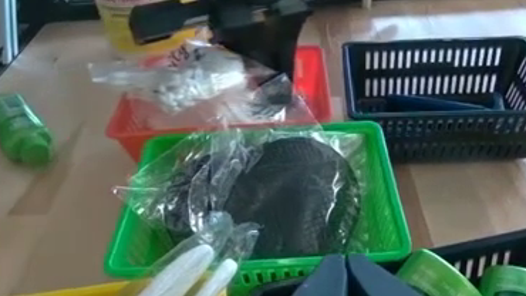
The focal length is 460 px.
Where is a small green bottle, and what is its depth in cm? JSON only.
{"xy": [20, 133], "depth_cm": 37.2}
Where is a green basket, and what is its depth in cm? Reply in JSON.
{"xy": [141, 242], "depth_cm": 25.8}
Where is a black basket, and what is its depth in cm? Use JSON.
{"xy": [459, 70], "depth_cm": 39.9}
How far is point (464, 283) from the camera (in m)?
0.20
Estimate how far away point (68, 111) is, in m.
0.44
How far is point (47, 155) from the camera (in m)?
0.38
